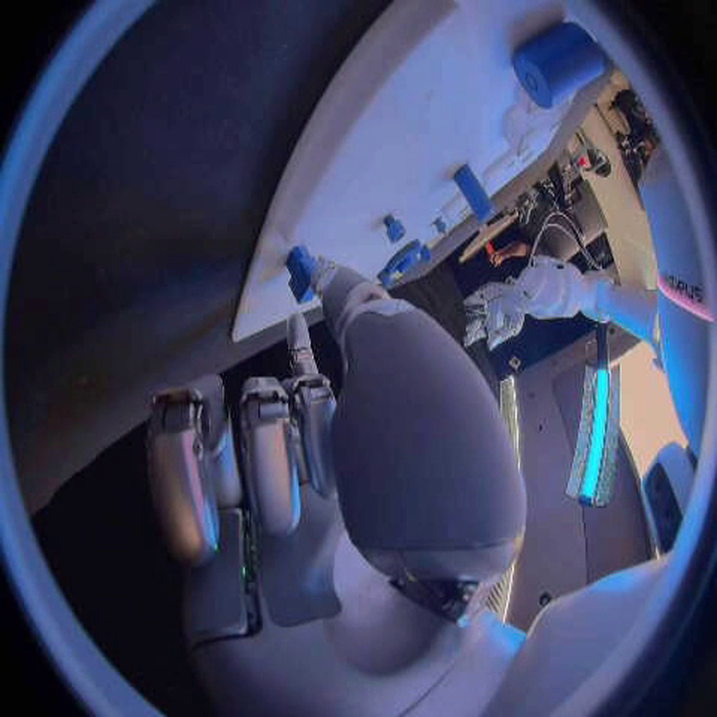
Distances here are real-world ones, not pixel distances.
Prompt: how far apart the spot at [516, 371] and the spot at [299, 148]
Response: My estimate is 321.5 centimetres.

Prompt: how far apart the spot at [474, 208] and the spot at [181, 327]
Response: My estimate is 22.4 centimetres.

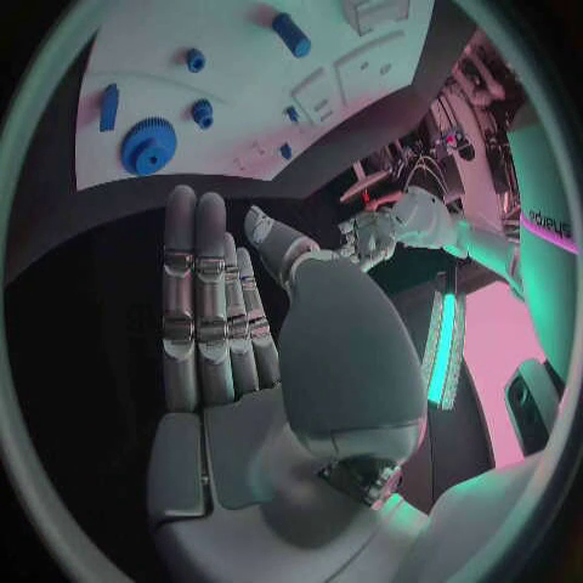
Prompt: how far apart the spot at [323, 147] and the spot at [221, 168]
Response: My estimate is 26.5 centimetres.

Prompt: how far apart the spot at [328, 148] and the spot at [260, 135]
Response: My estimate is 24.2 centimetres.

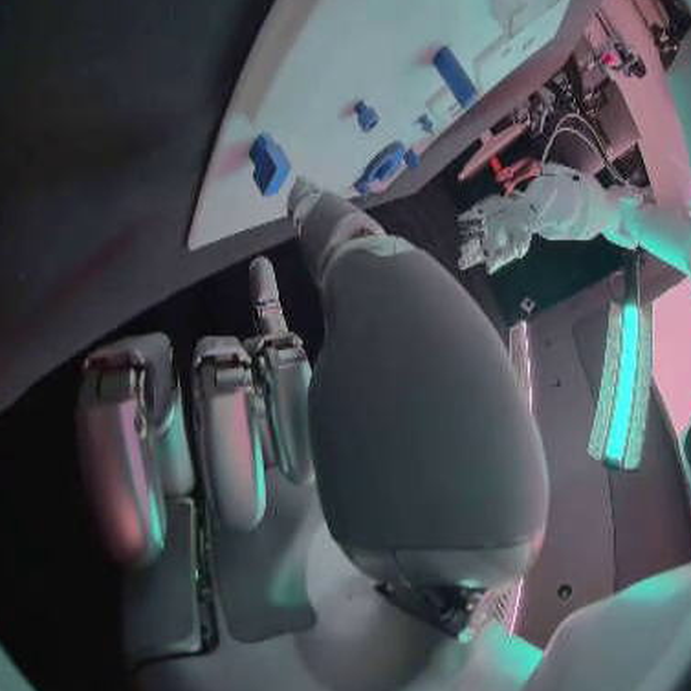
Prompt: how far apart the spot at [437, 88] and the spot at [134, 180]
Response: My estimate is 26.4 centimetres.

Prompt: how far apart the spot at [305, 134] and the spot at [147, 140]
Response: My estimate is 9.7 centimetres.

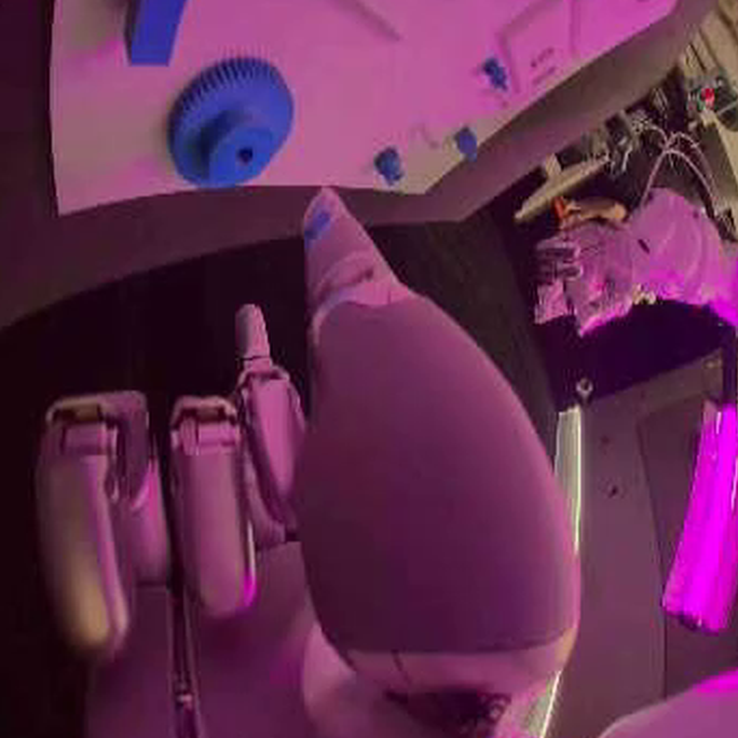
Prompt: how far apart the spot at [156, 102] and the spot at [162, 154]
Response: My estimate is 2.8 centimetres.

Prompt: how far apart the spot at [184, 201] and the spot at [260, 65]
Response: My estimate is 9.1 centimetres.

